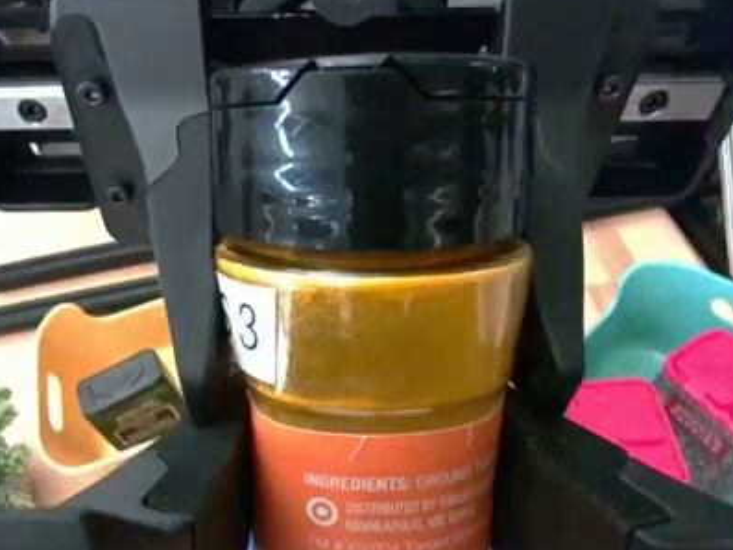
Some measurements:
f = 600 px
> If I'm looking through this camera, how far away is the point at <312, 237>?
approx. 73 mm
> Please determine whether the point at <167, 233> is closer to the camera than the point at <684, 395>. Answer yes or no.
yes
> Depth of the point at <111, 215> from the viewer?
approx. 135 mm
